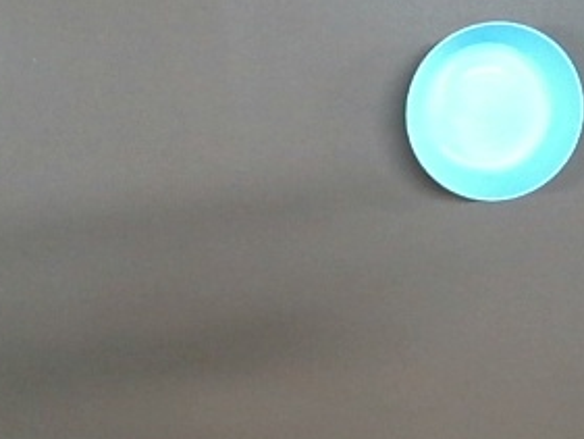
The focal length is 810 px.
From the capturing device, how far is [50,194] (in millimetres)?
629

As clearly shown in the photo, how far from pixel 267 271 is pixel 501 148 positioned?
19.9 cm

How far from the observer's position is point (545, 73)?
560 millimetres

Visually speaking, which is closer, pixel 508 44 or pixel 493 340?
pixel 508 44

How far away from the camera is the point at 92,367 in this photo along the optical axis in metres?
0.66

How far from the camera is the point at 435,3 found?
0.57 meters

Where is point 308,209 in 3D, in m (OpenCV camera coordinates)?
(0.013, -0.007, 0.608)

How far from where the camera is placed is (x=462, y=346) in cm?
61.6

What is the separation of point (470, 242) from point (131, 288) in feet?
0.87

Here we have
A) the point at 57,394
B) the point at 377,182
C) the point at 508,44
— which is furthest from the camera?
the point at 57,394

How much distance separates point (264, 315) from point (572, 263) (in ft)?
0.78

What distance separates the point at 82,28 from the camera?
60.0 centimetres

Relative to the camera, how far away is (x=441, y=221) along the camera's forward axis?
1.963 feet

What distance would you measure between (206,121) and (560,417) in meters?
0.36

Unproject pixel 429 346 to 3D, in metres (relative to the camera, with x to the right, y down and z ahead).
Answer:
(0.107, 0.099, 0.619)

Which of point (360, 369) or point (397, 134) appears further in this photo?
point (360, 369)

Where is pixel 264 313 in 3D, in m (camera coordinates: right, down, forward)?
(-0.020, 0.074, 0.629)

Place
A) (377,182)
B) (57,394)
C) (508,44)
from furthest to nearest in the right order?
1. (57,394)
2. (377,182)
3. (508,44)

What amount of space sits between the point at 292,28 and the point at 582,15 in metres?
0.20

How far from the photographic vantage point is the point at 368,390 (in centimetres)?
63.2

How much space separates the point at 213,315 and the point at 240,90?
0.17 m

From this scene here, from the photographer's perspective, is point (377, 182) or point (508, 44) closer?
point (508, 44)

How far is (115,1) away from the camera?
593mm
